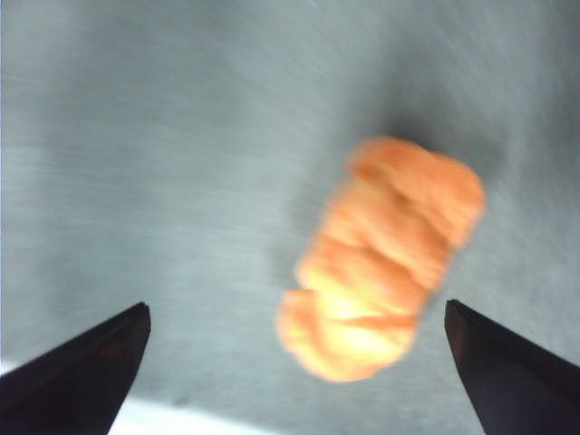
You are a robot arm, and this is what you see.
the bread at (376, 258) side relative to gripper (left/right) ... right
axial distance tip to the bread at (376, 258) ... 0.04 metres
